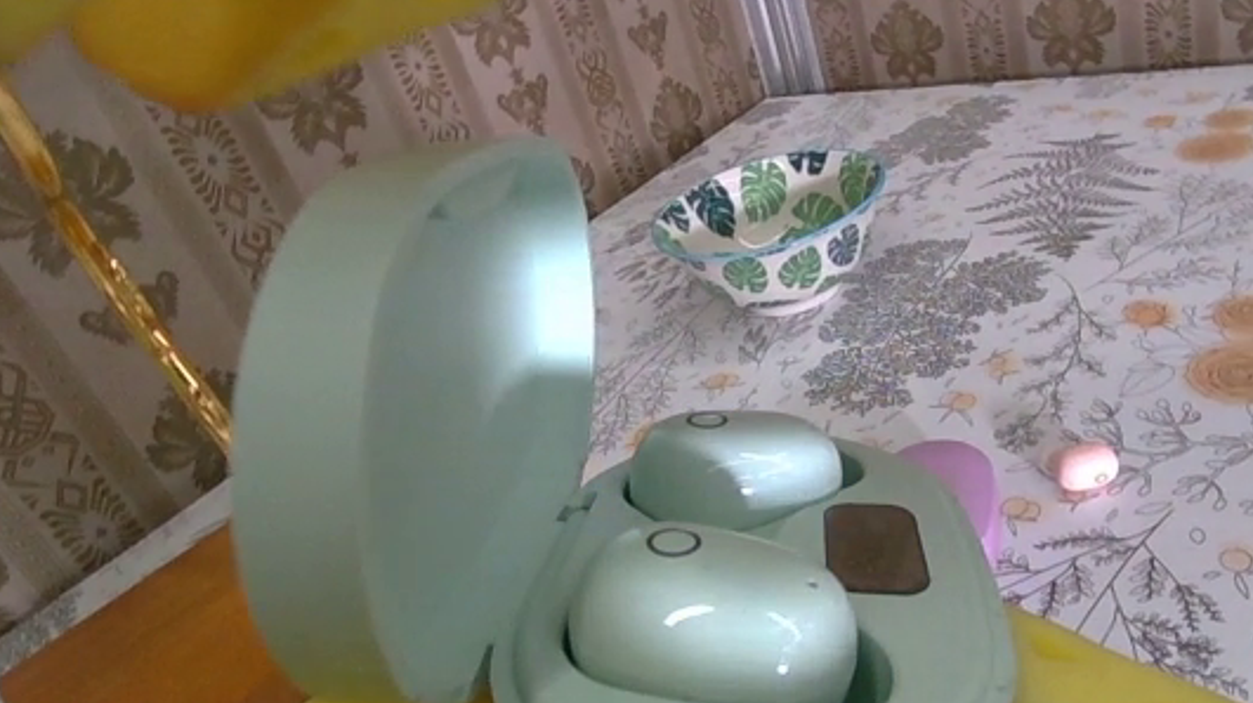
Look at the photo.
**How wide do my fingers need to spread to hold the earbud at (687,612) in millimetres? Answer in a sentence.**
My estimate is 21 millimeters.

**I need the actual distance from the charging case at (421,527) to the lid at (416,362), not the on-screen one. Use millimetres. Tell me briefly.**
12 millimeters

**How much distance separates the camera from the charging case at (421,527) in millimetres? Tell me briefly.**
About 63 millimeters.

